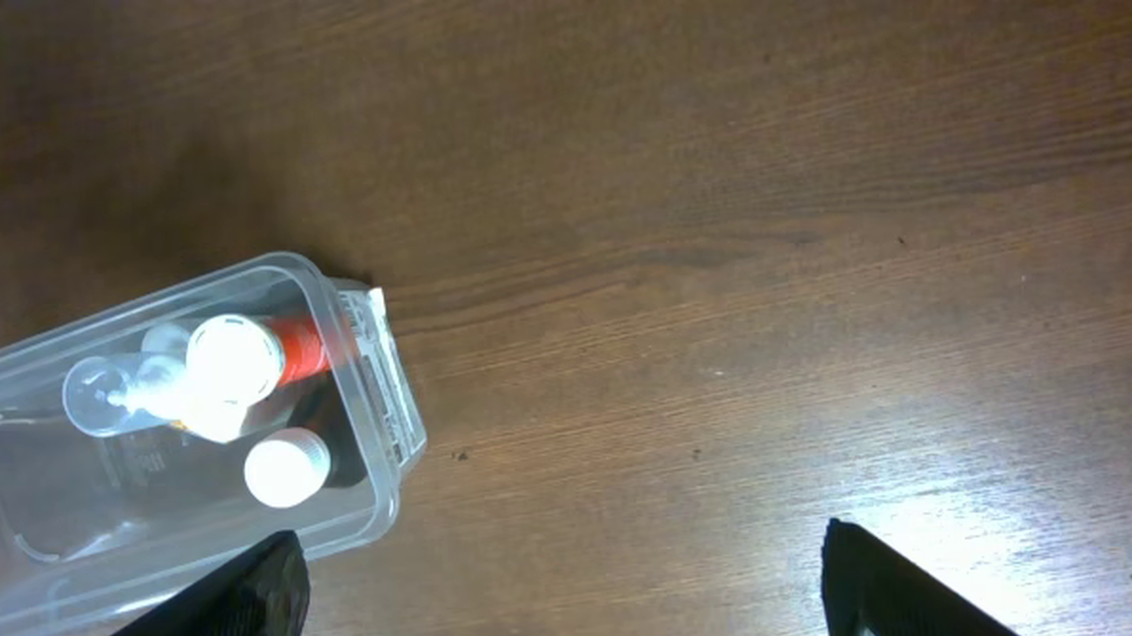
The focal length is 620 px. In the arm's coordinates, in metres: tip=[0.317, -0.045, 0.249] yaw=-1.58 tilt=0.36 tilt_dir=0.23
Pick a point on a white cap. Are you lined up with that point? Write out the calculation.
White cap: pixel (289, 456)
Spot straight below the gripper: (581, 365)
Gap right in the image ≈ -0.116 m
Gap up in the image ≈ -0.026 m
Image right, in the arm's axes = (cos(yaw), sin(yaw)) = (cos(-1.58), sin(-1.58)) = (-0.009, -1.000)
Image up, in the arm's axes = (-sin(yaw), cos(yaw)) = (1.000, -0.009)
Move = gap right * image right + gap up * image up = -0.116 * (-0.009, -1.000) + (-0.026) * (1.000, -0.009) = (-0.025, 0.116) m
Goal = tip + move = (0.317, -0.045) + (-0.025, 0.116) = (0.292, 0.071) m
Length of the move = sqrt((-0.025)^2 + 0.116^2) = 0.119 m
Lined up (within 0.02 m)? 0.119 >= 0.02, so no
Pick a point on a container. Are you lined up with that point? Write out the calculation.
Container: pixel (86, 521)
Spot straight below the gripper: (581, 365)
Gap right in the image ≈ -0.317 m
Gap up in the image ≈ -0.108 m
Image right, in the arm's axes = (cos(yaw), sin(yaw)) = (cos(-1.58), sin(-1.58)) = (-0.009, -1.000)
Image up, in the arm's axes = (-sin(yaw), cos(yaw)) = (1.000, -0.009)
Move = gap right * image right + gap up * image up = -0.317 * (-0.009, -1.000) + (-0.108) * (1.000, -0.009) = (-0.105, 0.318) m
Goal = tip + move = (0.317, -0.045) + (-0.105, 0.318) = (0.212, 0.273) m
Length of the move = sqrt((-0.105)^2 + 0.318^2) = 0.335 m
Lined up (within 0.02 m)? 0.335 >= 0.02, so no
